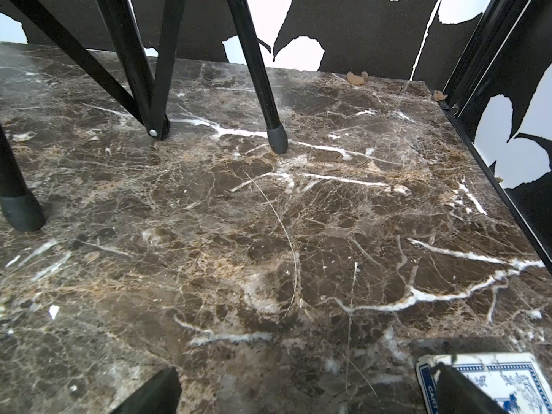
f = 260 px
Own-frame vertical end effector shift toward the blue-and-white card box at (502,390): down
left or right from the fingertips to the blue-and-white card box at (502,390): right
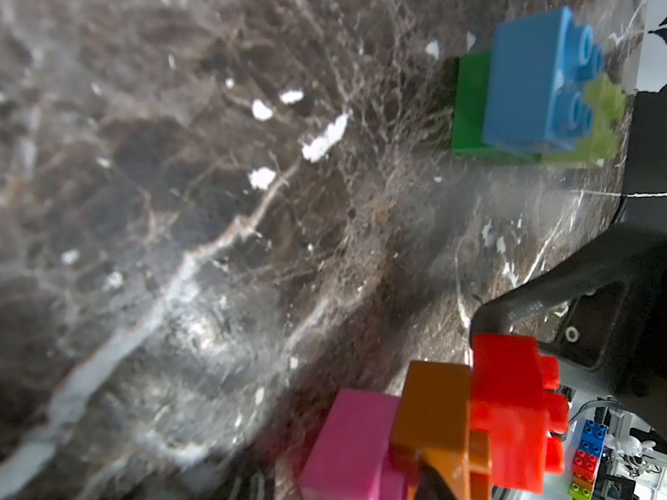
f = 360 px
Own-frame vertical end effector shift toward the orange brick at (436,407): up
left or right from the fingertips to the blue brick at (527,79): right
